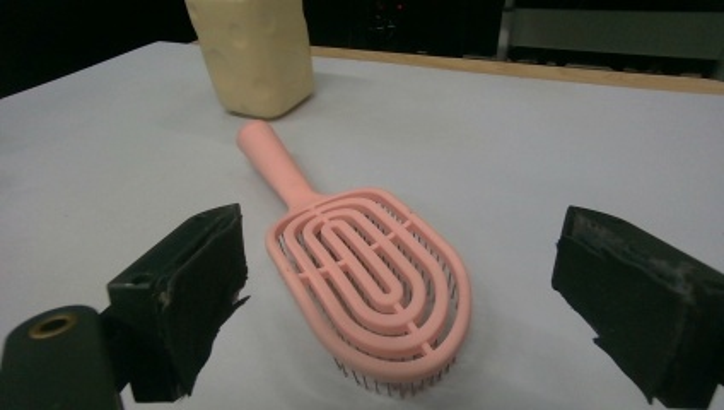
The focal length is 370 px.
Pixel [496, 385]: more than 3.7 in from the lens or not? yes
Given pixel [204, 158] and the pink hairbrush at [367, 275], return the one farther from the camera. pixel [204, 158]
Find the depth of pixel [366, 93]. 15.7 in
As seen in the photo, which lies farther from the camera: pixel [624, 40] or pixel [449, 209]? pixel [624, 40]
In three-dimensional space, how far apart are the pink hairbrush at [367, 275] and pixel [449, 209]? 4.0 in
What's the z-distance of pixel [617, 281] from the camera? 2.9 in
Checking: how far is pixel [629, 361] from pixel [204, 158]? 12.6 in
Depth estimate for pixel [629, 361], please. 2.9 in
